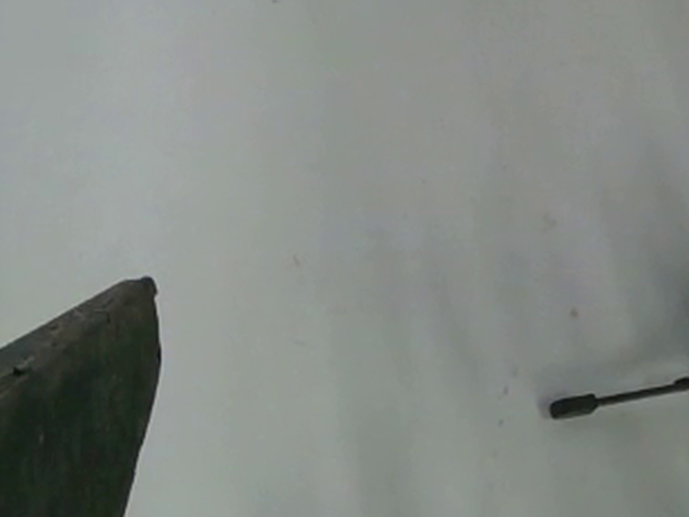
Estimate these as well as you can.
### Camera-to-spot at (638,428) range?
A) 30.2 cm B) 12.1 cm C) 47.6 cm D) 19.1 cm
C) 47.6 cm

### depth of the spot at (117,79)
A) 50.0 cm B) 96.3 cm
A) 50.0 cm

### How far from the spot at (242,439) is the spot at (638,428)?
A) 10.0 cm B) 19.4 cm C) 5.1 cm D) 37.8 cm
B) 19.4 cm

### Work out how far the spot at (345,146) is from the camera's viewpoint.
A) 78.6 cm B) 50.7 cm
B) 50.7 cm

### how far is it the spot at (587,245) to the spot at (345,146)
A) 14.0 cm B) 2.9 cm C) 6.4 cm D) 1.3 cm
A) 14.0 cm

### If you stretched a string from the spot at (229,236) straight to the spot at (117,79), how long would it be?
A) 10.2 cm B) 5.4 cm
A) 10.2 cm

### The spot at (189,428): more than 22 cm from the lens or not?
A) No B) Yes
B) Yes

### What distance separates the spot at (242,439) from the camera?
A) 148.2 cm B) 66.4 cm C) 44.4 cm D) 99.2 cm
C) 44.4 cm

